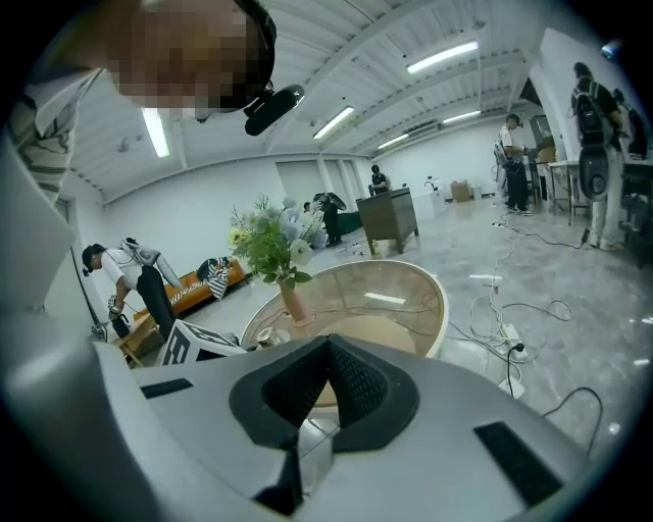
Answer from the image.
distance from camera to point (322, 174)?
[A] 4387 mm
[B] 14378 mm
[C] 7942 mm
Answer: [A] 4387 mm
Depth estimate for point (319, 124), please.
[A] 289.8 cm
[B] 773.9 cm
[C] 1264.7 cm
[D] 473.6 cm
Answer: [A] 289.8 cm
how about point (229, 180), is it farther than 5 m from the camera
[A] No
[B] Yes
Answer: [A] No
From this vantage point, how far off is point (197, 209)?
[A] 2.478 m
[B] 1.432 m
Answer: [A] 2.478 m
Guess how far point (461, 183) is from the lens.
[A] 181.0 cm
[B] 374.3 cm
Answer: [B] 374.3 cm
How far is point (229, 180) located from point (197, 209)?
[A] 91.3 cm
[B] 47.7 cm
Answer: [A] 91.3 cm
